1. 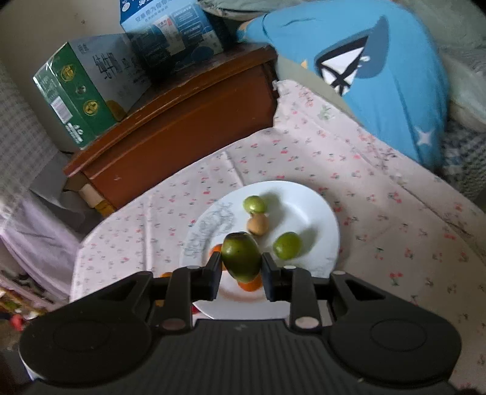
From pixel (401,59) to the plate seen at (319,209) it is 19.6cm.
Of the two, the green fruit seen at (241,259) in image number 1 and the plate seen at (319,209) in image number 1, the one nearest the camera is the green fruit.
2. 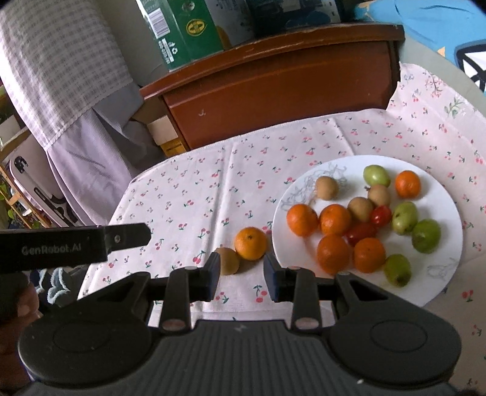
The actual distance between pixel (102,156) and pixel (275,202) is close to 51.8cm.
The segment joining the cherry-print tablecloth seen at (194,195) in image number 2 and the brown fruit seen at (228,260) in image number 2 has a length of 15.7cm.
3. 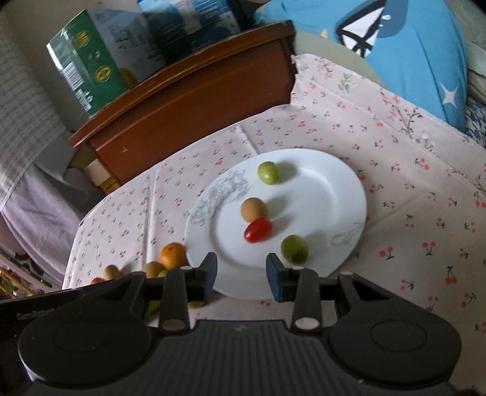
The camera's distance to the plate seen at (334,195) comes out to 23.1cm.
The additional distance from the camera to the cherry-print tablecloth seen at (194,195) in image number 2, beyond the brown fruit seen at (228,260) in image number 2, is 12.9cm.
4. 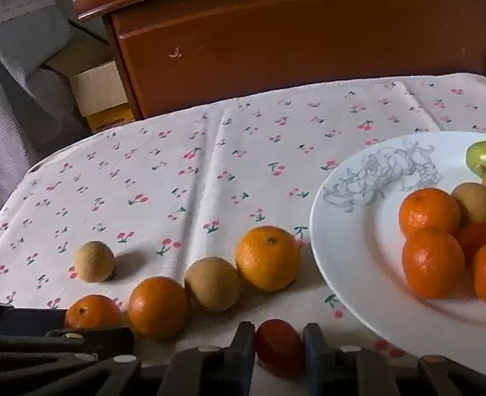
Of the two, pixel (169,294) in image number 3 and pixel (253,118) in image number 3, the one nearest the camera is pixel (169,294) in image number 3.
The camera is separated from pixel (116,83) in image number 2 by 51.8cm.
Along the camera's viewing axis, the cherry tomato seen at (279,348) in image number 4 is 13.4cm out.
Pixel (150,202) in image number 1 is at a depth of 44.4cm.
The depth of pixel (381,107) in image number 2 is 34.2cm.
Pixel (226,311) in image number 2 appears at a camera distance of 19.6cm.
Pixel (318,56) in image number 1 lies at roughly 22.5cm from the camera.
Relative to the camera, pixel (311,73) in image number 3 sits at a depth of 32.8cm.
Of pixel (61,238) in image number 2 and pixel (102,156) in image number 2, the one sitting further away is pixel (102,156) in image number 2.
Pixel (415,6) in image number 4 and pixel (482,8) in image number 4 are 8.1cm apart.
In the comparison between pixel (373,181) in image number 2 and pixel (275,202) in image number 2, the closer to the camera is pixel (373,181) in image number 2.
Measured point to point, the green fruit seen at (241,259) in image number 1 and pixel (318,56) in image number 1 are 25.3cm apart.
